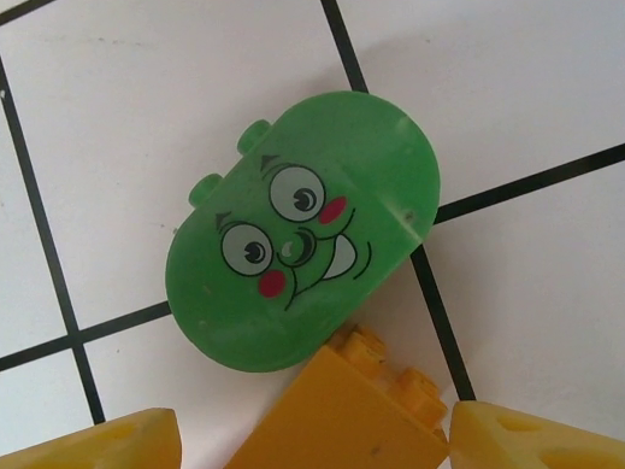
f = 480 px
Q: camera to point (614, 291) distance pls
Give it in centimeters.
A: From the lens, point (614, 291) is about 11.5 centimetres away.
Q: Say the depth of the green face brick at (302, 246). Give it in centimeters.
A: The green face brick at (302, 246) appears at a camera distance of 9.4 centimetres.
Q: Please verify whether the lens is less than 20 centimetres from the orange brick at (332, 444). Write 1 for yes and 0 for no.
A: 1
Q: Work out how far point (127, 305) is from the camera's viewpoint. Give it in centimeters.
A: Relative to the camera, point (127, 305) sits at a depth of 13.3 centimetres.
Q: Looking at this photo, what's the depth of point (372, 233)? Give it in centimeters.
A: Point (372, 233) is at a depth of 9.2 centimetres.
